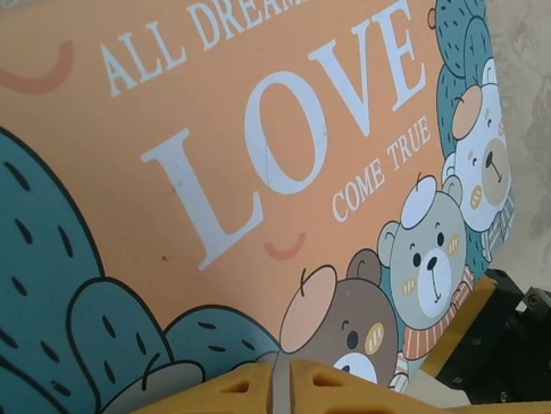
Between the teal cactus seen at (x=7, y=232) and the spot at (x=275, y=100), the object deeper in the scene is the spot at (x=275, y=100).
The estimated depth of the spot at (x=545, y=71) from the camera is 38.2 centimetres.
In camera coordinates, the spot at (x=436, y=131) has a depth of 13.2 centimetres.
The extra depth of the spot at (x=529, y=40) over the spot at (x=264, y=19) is 26.8 centimetres.
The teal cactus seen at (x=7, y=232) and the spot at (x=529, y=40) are 40.1 centimetres apart.
